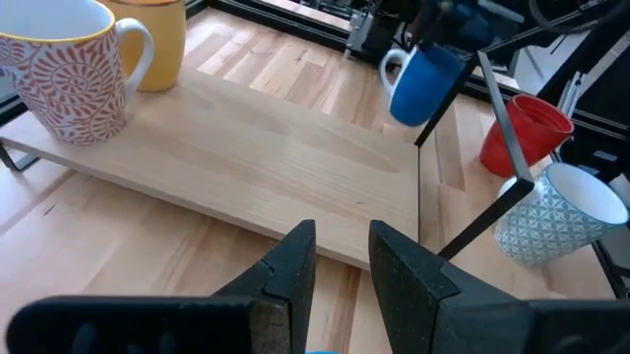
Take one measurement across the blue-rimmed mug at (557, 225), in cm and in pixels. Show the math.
True span ≈ 12.3 cm
Edge pixels: (524, 263), (598, 181)
Apparent span = √((598 − 524)² + (263 − 181)²) = 110 px
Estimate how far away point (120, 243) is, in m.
0.289
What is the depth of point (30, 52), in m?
0.217
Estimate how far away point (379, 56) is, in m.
0.663
